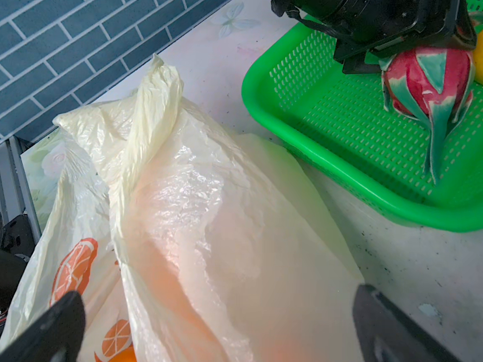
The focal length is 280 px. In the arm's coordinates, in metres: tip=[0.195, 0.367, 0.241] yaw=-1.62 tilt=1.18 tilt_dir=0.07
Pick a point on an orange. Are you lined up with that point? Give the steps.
Orange: pixel (122, 361)
Going straight down, the gripper lands at: (278, 359)
Error right in the image: about -0.129 m
Error up in the image: about -0.002 m
Image right, in the arm's axes = (cos(yaw), sin(yaw)) = (cos(-1.62), sin(-1.62)) = (-0.049, -0.999)
Image up, in the arm's axes = (-sin(yaw), cos(yaw)) = (0.999, -0.049)
Move = error right * image right + error up * image up = -0.129 * (-0.049, -0.999) + (-0.002) * (0.999, -0.049) = (0.004, 0.129) m
New position = tip + move = (0.195, 0.367) + (0.004, 0.129) = (0.199, 0.496) m
Length of the move = sqrt(0.004^2 + 0.129^2) = 0.129 m
Lined up (within 0.02 m)? 0.129 >= 0.02, so no
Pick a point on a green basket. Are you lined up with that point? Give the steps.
Green basket: pixel (318, 106)
Going straight down, the gripper lands at: (278, 359)
Error right in the image: about 0.101 m
Error up in the image: about 0.274 m
Image right, in the arm's axes = (cos(yaw), sin(yaw)) = (cos(-1.62), sin(-1.62)) = (-0.049, -0.999)
Image up, in the arm's axes = (-sin(yaw), cos(yaw)) = (0.999, -0.049)
Move = error right * image right + error up * image up = 0.101 * (-0.049, -0.999) + 0.274 * (0.999, -0.049) = (0.269, -0.114) m
New position = tip + move = (0.195, 0.367) + (0.269, -0.114) = (0.464, 0.253) m
Length of the move = sqrt(0.269^2 + (-0.114)^2) = 0.292 m
Lined up (within 0.02 m)? 0.292 >= 0.02, so no
